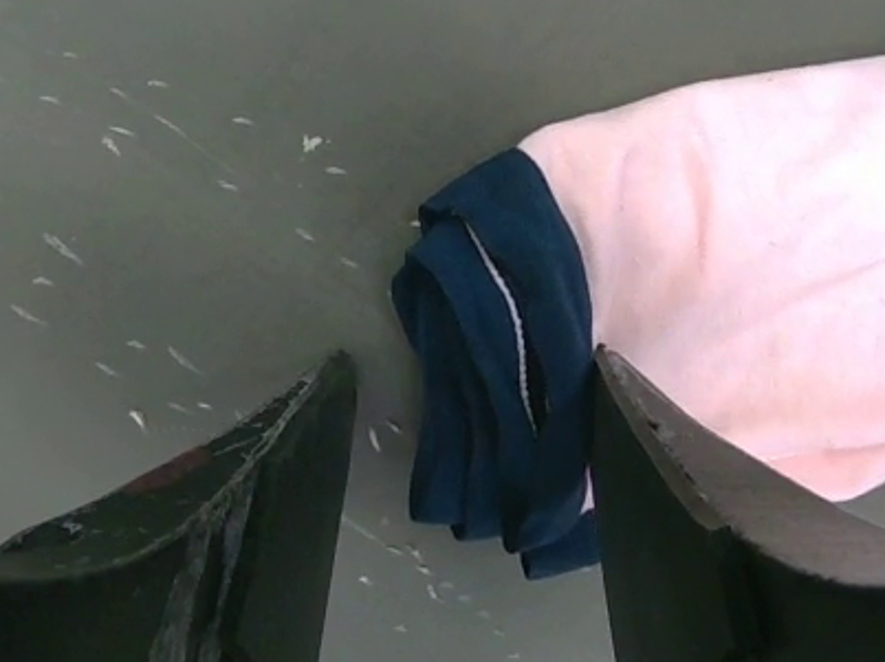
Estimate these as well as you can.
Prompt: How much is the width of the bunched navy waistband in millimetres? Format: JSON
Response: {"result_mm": 27}

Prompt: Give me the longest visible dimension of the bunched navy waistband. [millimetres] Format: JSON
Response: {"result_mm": 65}

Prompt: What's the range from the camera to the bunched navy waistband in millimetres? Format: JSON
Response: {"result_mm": 131}

